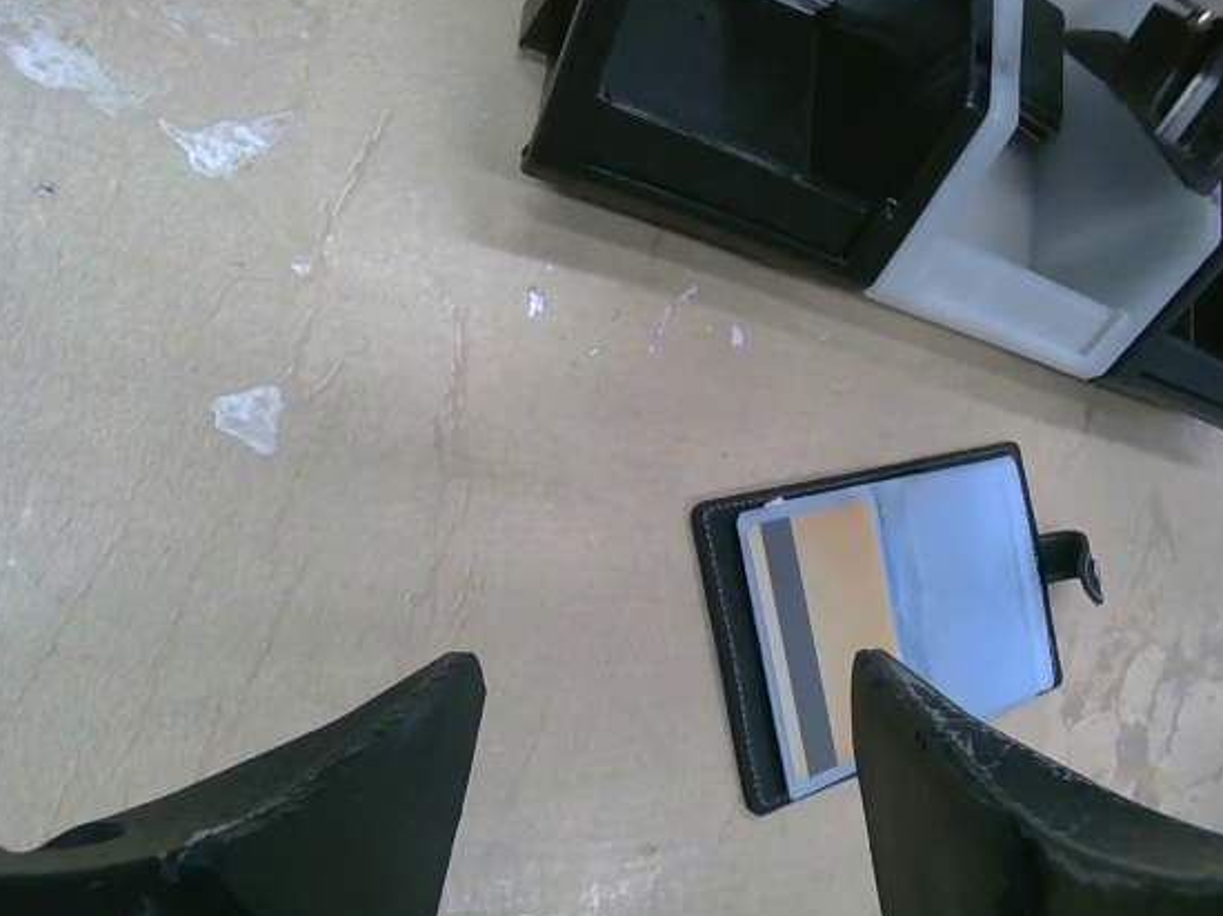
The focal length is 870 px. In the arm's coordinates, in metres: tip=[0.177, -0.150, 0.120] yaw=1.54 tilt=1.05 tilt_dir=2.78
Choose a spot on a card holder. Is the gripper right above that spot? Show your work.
Card holder: pixel (935, 585)
Where the gripper would land: (483, 656)
Error right in the image ~ 0.164 m
Error up in the image ~ 0.024 m
Image right, in the arm's axes = (cos(yaw), sin(yaw)) = (cos(1.54), sin(1.54)) = (0.031, 1.000)
Image up, in the arm's axes = (-sin(yaw), cos(yaw)) = (-1.000, 0.031)
Move = error right * image right + error up * image up = 0.164 * (0.031, 1.000) + 0.024 * (-1.000, 0.031) = (-0.019, 0.165) m
Target = tip + move = (0.177, -0.150) + (-0.019, 0.165) = (0.158, 0.015) m
Length of the move = sqrt((-0.019)**2 + 0.165**2) = 0.166 m
Lined up (within 0.02 m)? 0.166 >= 0.02, so no
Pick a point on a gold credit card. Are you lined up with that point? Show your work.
Gold credit card: pixel (817, 561)
Where the gripper would land: (483, 656)
Error right in the image ~ 0.110 m
Error up in the image ~ 0.030 m
Image right, in the arm's axes = (cos(yaw), sin(yaw)) = (cos(1.54), sin(1.54)) = (0.031, 1.000)
Image up, in the arm's axes = (-sin(yaw), cos(yaw)) = (-1.000, 0.031)
Move = error right * image right + error up * image up = 0.110 * (0.031, 1.000) + 0.030 * (-1.000, 0.031) = (-0.027, 0.111) m
Target = tip + move = (0.177, -0.150) + (-0.027, 0.111) = (0.150, -0.039) m
Length of the move = sqrt((-0.027)**2 + 0.111**2) = 0.114 m
Lined up (within 0.02 m)? 0.114 >= 0.02, so no
